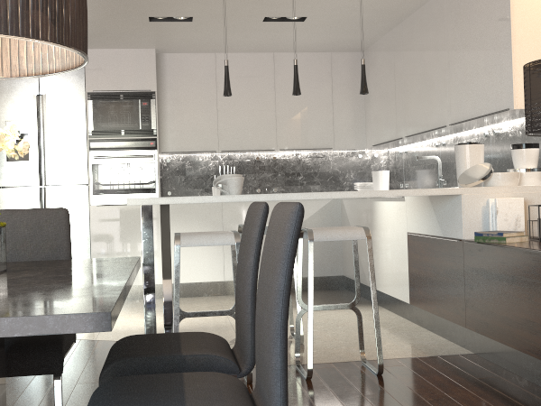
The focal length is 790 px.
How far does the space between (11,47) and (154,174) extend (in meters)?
5.73

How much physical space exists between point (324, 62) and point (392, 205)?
264 cm

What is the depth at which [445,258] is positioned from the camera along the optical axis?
5.08 metres

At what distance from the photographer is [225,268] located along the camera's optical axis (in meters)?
8.01

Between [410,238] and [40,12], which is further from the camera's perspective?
[410,238]

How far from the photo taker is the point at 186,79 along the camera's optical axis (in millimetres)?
8208

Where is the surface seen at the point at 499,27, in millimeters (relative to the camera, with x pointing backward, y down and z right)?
(-4965, -1106, 1449)

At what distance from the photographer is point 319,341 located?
5.34 metres

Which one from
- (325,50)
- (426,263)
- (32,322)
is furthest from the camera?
(325,50)

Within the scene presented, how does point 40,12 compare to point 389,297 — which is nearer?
point 40,12

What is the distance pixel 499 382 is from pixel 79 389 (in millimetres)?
2181

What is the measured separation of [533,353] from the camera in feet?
12.7

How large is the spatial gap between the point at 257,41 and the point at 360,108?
1438 millimetres

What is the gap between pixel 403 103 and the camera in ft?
23.2

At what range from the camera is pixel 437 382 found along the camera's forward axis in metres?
4.06

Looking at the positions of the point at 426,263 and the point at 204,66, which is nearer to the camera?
the point at 426,263

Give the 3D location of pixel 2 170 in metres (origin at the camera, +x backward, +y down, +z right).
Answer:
(-7.75, -0.31, -2.60)

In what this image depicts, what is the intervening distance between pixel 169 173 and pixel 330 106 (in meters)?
1.87

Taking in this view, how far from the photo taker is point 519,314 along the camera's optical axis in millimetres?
4021

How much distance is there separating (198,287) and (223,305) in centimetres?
76

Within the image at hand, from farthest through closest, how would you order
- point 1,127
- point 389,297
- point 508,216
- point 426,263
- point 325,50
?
1. point 325,50
2. point 1,127
3. point 389,297
4. point 426,263
5. point 508,216

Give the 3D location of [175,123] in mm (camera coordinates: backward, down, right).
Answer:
(-8198, -825, -980)

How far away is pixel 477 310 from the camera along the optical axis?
4586 millimetres
